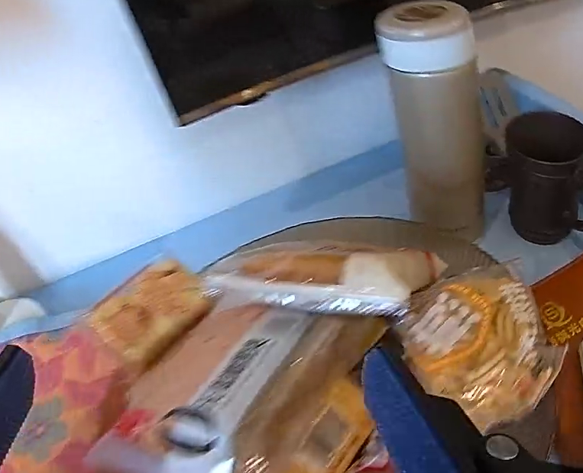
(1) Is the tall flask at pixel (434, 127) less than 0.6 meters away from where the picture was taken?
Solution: yes
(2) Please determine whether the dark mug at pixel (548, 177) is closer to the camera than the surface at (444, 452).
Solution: no
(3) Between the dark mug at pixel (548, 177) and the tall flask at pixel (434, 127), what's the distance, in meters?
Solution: About 0.100 meters apart.
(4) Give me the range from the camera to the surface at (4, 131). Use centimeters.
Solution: Close to 39.7 centimeters.
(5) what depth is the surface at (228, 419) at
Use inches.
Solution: 7.6 inches or so.
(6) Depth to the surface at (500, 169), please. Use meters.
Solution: Roughly 0.415 meters from the viewpoint.
